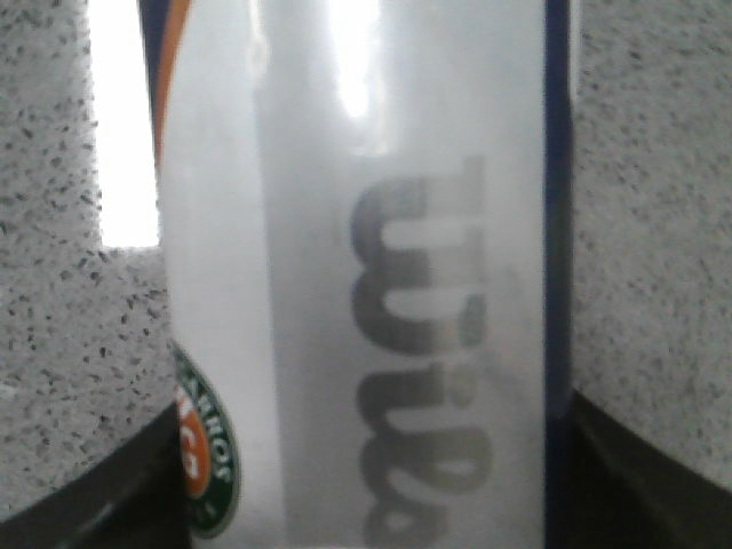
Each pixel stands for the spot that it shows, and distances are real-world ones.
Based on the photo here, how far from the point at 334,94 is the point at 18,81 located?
10.9 cm

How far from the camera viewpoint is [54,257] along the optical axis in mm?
141

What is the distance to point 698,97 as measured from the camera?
0.559 ft

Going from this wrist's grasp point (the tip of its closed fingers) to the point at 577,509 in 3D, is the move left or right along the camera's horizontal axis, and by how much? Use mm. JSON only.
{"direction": "right", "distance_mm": 31}

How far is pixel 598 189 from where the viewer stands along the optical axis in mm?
168

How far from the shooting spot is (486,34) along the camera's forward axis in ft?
0.21

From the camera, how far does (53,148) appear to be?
0.14 meters

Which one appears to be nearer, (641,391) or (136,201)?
(136,201)

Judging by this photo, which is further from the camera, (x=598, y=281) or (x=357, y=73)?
(x=598, y=281)

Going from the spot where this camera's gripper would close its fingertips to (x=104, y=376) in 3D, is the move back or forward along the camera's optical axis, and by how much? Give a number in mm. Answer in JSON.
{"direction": "forward", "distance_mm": 31}

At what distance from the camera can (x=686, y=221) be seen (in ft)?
0.58

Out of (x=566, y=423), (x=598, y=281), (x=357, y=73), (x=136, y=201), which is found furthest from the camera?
(x=598, y=281)

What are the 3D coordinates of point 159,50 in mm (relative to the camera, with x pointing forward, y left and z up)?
(69, 25, 26)

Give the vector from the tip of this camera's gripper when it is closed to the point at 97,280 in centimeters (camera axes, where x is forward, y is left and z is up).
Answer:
(2.8, 7.0, 2.7)

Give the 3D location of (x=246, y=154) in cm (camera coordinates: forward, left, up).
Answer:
(6.5, 1.3, 1.2)

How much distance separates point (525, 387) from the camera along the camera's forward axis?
71 mm

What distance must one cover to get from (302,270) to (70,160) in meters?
0.10

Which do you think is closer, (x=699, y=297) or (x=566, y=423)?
(x=566, y=423)

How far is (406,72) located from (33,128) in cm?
11.3

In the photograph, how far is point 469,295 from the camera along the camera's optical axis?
6.7 cm

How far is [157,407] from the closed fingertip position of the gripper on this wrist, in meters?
0.07

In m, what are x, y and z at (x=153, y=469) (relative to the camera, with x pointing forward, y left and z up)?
(0.078, 0.029, -0.029)

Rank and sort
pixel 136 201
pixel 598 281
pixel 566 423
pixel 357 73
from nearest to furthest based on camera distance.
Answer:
pixel 357 73 → pixel 566 423 → pixel 136 201 → pixel 598 281

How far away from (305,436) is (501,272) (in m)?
0.03

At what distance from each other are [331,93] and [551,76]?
0.087 ft

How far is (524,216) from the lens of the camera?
68 mm

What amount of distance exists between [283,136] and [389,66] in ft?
0.05
